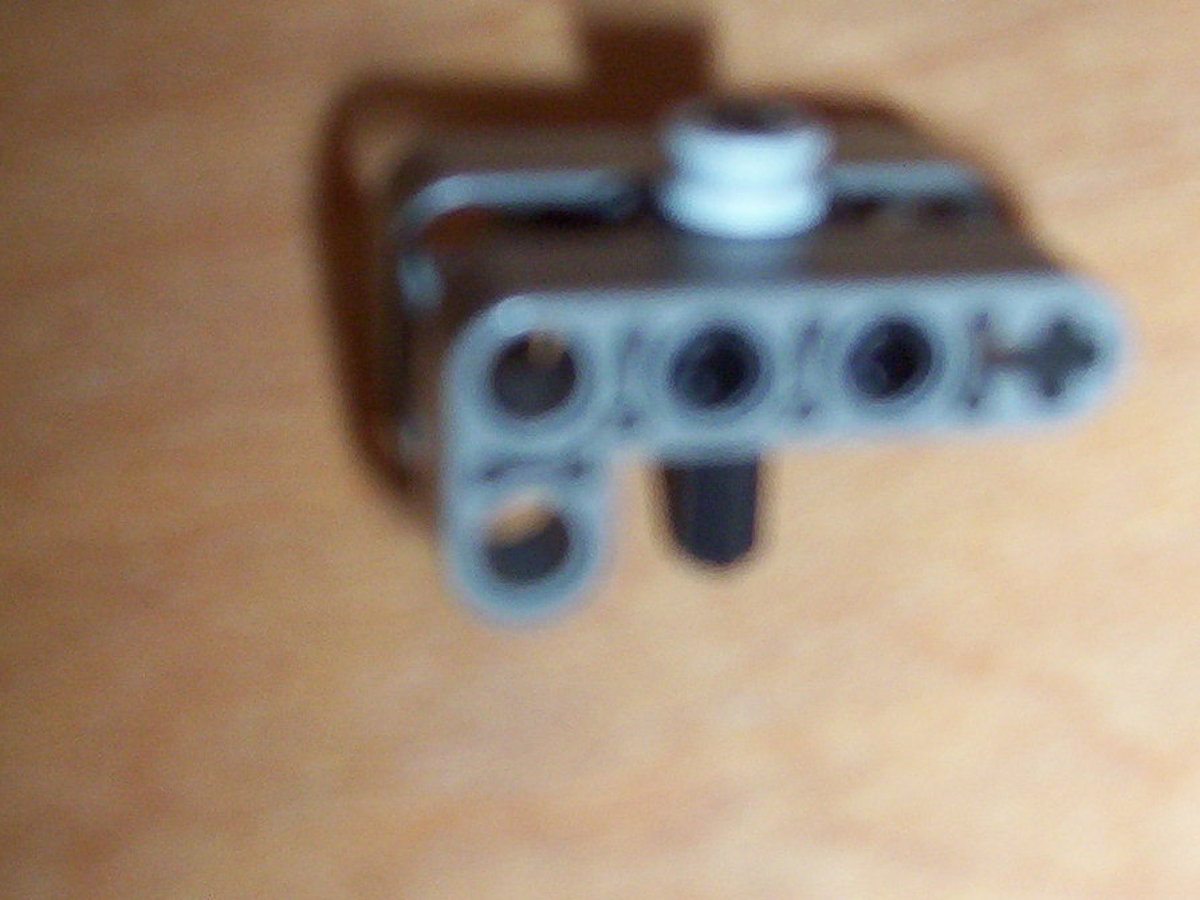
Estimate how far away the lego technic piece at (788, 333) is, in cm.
13.3
